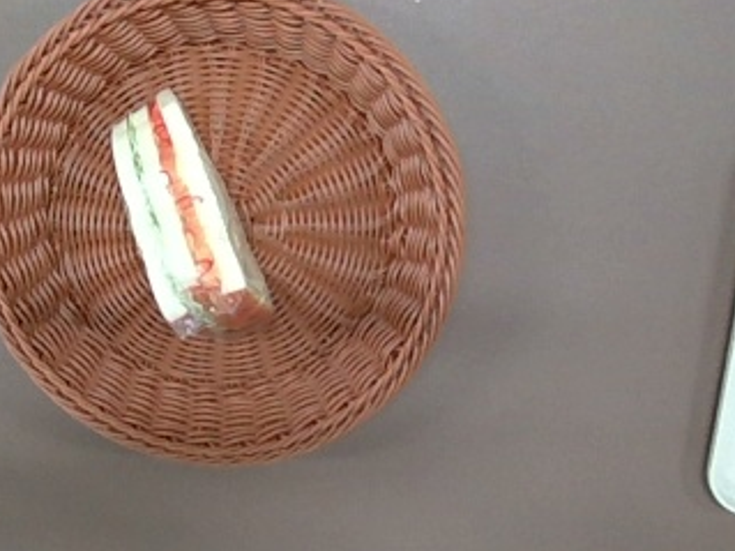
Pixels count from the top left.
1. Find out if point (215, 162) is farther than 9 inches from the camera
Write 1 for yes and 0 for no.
1
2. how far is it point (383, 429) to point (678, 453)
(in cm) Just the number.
20.5
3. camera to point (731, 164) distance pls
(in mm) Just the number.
600
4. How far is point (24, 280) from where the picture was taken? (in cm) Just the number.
54.2
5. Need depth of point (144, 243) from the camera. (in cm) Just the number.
47.8
